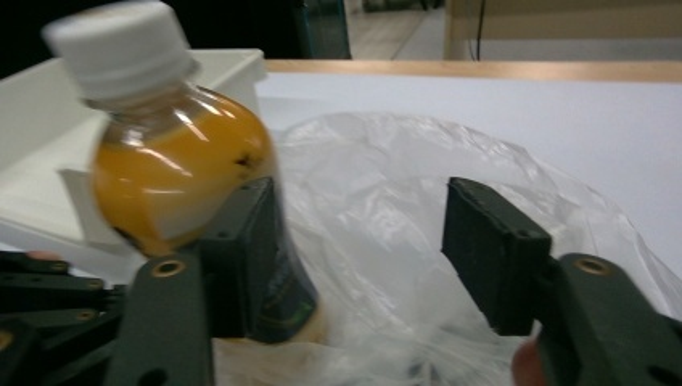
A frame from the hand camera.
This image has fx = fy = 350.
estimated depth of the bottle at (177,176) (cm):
9.6
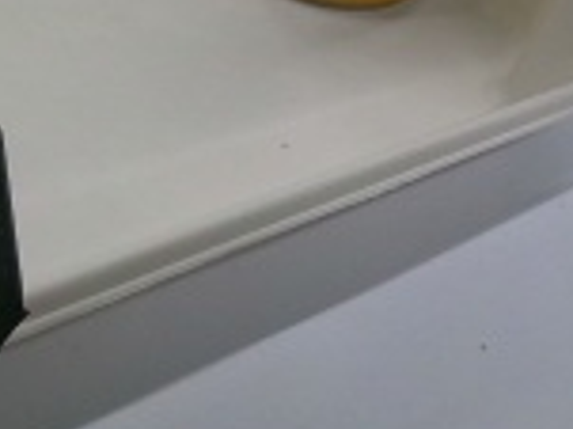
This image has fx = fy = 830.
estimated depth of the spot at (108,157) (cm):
18.8
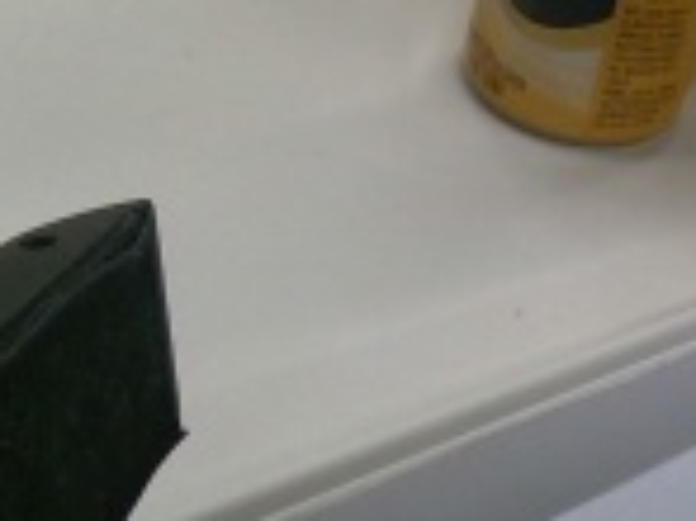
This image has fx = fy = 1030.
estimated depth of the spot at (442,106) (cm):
26.1
